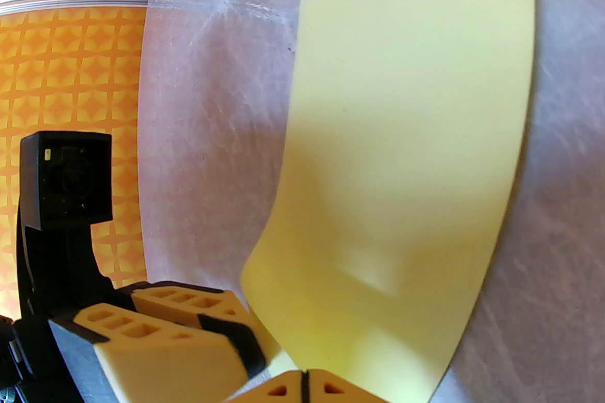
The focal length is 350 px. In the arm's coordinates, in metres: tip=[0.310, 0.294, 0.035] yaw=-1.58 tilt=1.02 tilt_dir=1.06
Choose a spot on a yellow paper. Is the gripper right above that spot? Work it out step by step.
Yellow paper: at (368, 264)
Spot straight below the gripper: (383, 342)
Error right in the image ≈ -0.009 m
Error up in the image ≈ 0.027 m
Image right, in the arm's axes = (cos(yaw), sin(yaw)) = (cos(-1.58), sin(-1.58)) = (-0.009, -1.000)
Image up, in the arm's axes = (-sin(yaw), cos(yaw)) = (1.000, -0.009)
Move = error right × image right + error up × image up = -0.009 × (-0.009, -1.000) + 0.027 × (1.000, -0.009) = (0.027, 0.009) m
Target = tip + move = (0.310, 0.294) + (0.027, 0.009) = (0.337, 0.303) m
Distance to move = √(0.027² + 0.009²) = 0.028 m
Lined up (within 0.02 m)? 0.028 ≥ 0.02, so no
